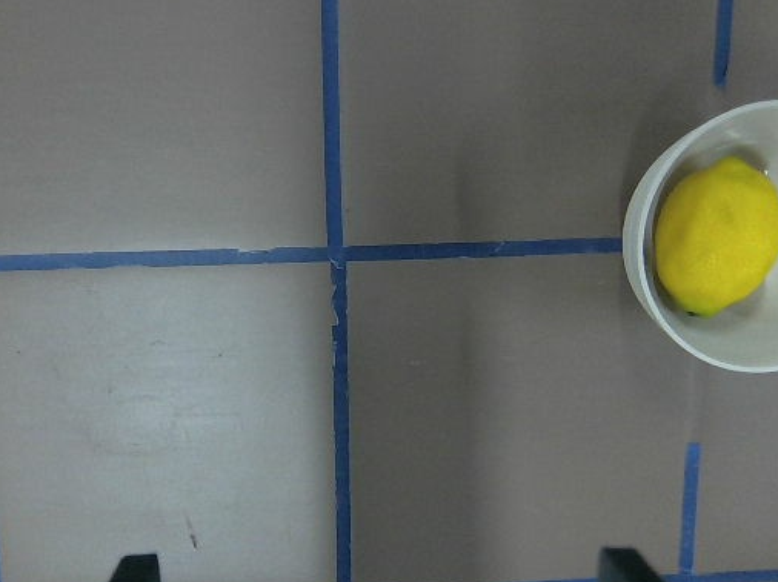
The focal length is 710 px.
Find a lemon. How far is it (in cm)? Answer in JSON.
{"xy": [715, 237], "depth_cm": 40.7}
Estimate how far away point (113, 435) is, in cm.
47.4
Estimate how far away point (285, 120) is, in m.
0.44
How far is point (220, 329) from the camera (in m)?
0.46
